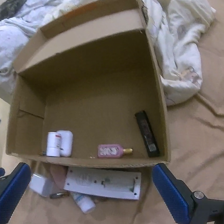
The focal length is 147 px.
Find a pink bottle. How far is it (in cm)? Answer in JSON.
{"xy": [110, 151], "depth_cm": 24.8}
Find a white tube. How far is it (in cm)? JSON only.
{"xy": [84, 202], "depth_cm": 21.7}
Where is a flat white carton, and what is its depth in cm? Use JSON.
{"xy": [103, 182], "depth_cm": 21.4}
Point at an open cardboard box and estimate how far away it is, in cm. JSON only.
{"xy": [164, 110], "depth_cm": 14.2}
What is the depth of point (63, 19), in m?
0.325
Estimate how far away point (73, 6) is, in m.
0.321
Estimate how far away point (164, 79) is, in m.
0.233
